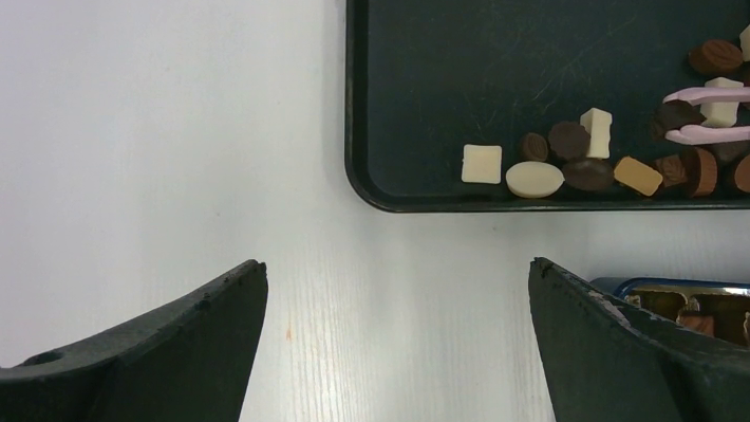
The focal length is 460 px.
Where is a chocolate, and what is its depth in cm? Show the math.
Pixel: (586, 171)
Edge pixels: (564, 174), (613, 174)
Span in pixels = 613 - 564 = 49 px
True span: about 3.4 cm
Depth = focal length * true span / span in pixels = 460 * 3.4 / 49 = 31.9 cm
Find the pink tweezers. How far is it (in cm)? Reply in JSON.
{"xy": [695, 134], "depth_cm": 33.2}
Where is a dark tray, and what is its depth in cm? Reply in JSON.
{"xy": [502, 41], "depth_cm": 35.7}
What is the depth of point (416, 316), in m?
0.33
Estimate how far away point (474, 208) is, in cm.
31.7
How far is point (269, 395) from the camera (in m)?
0.32
